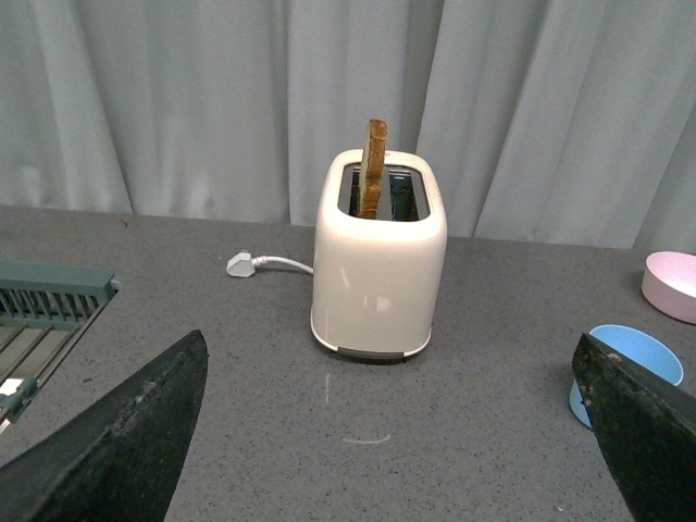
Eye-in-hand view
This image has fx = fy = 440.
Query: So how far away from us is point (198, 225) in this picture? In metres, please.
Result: 0.723 metres
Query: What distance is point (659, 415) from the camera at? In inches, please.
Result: 2.9 inches
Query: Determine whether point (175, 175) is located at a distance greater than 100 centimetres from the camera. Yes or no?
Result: no
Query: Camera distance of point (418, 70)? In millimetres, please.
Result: 600 millimetres
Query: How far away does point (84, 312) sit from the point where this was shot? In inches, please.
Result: 23.3 inches
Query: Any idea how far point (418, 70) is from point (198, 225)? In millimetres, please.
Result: 420 millimetres
